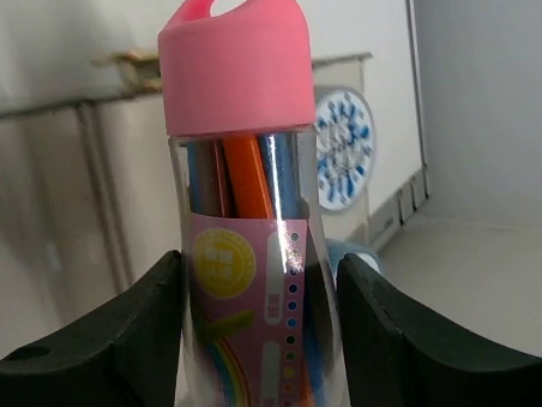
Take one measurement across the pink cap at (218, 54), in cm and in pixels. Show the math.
Physical span ≈ 3.9 cm
Edges: (160, 60), (308, 47)
Apparent span = sqrt((308 - 160)^2 + (60 - 47)^2) = 149 px
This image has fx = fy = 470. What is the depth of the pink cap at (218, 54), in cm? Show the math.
Depth = focal length * physical span / apparent span = 470 * 3.9 / 149 = 12.3 cm
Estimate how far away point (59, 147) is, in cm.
20.0
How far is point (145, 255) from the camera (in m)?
0.240
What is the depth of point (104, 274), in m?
0.224
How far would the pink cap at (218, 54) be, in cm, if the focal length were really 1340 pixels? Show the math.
Depth = focal length * physical span / apparent span = 1340 * 3.9 / 149 = 35.1 cm
